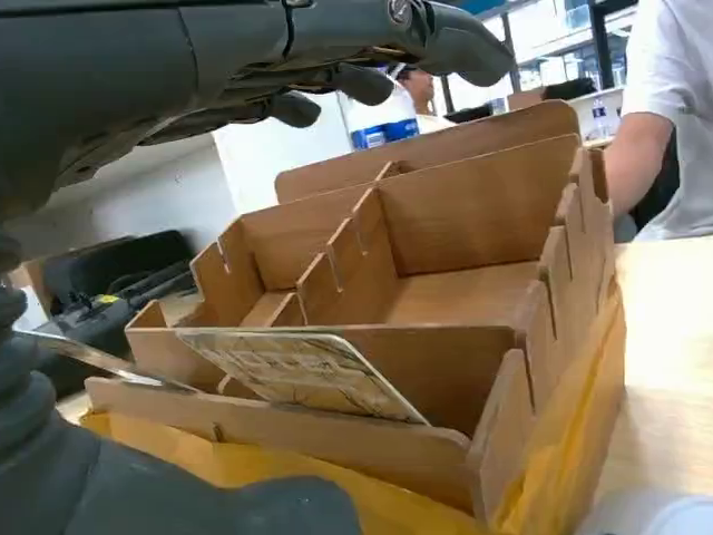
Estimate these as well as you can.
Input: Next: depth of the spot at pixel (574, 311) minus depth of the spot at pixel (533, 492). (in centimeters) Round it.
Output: 4 cm.
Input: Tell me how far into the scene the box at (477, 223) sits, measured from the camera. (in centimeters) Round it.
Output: 22 cm.
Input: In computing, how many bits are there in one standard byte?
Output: Eight bits.
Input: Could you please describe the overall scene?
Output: A dark robotic hand is positioned around a brown wooden organiser divided into compartments, with a patterned card leaning in its front section. The organiser stands near a light wooden table. In the background there are people, a large water bottle, some dark equipment and windows.
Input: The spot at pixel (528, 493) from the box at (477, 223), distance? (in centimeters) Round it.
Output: 13 cm.
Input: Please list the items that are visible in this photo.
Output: A wooden compartment organiser, a patterned card, a dark robotic hand, a large water bottle, a table and two people are visible.
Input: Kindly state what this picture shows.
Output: The picture shows a close view of a dark robotic hand beside a wooden organiser with several compartments and a card resting inside it.
